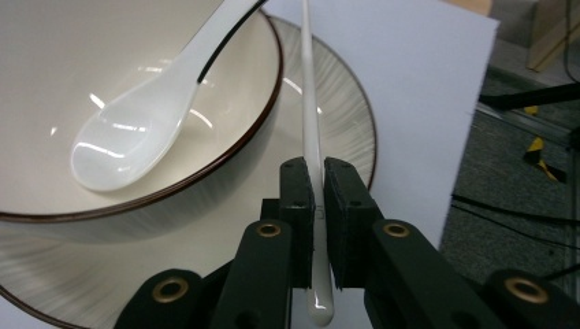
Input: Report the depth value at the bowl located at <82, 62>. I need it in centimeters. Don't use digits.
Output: thirteen centimetres
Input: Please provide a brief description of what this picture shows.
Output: A dark gripper holds a slender white object beside a pale, brown-rimmed bowl containing a white spoon, with a matching plate beneath the bowl.
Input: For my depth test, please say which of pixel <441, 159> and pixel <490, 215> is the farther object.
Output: pixel <490, 215>
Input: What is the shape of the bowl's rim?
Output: Round and curved
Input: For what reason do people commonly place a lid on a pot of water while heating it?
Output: A lid retains heat and steam, which helps the water to boil sooner.
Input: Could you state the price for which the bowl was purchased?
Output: The purchase price of the bowl cannot be determined from a photo.
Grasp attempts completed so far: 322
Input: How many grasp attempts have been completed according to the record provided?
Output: 322 grasp attempts
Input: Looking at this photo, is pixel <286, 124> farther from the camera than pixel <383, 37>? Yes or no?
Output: no
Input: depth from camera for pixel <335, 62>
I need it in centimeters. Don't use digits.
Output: sixteen centimetres
